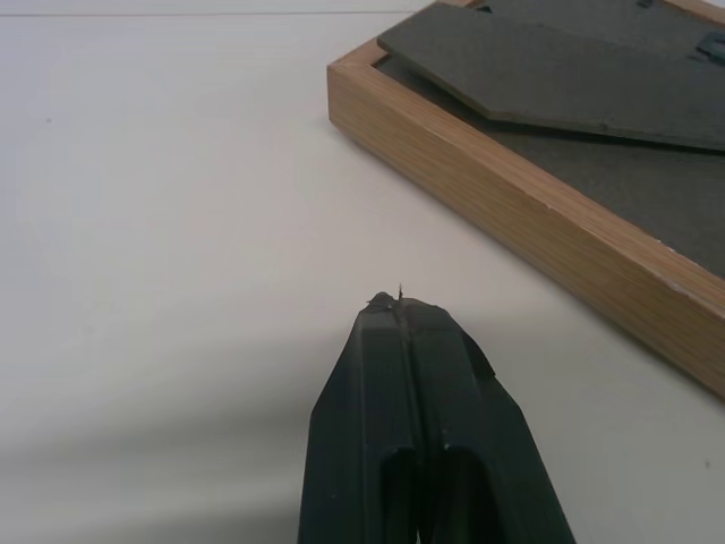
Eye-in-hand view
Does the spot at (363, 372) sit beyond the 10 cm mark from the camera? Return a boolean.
False
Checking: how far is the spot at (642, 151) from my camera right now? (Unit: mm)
About 129 mm
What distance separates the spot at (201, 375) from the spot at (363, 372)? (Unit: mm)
About 51 mm
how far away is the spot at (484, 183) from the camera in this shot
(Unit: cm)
About 11.7 cm
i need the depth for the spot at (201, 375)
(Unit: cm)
About 10.1 cm
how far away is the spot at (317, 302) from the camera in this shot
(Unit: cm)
About 11.3 cm
